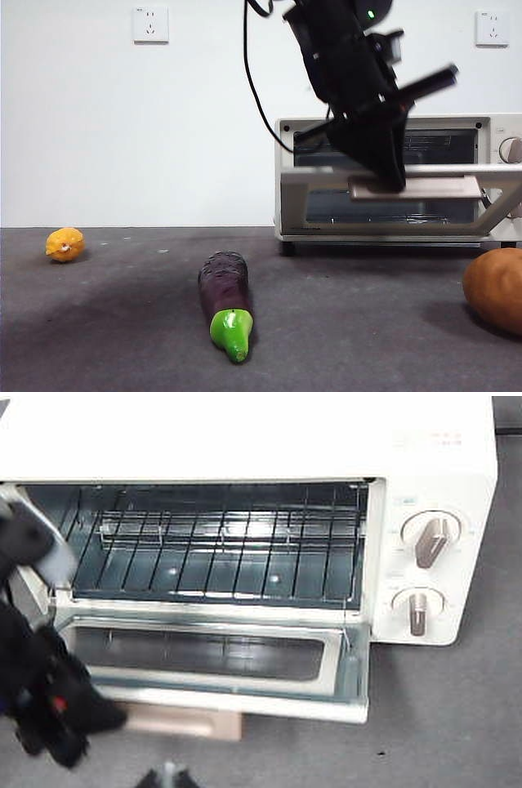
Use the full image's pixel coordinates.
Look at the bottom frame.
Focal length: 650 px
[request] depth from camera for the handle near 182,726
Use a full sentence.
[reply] Relative to the camera, the handle near 182,726 sits at a depth of 528 millimeters.
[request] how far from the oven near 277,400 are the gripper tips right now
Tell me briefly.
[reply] Distance from the fingertips to the oven near 277,400: 404 millimeters.
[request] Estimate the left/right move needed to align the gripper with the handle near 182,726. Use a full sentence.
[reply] The off-center distance of the handle near 182,726 from the gripper centerline is 10 millimeters to the right.
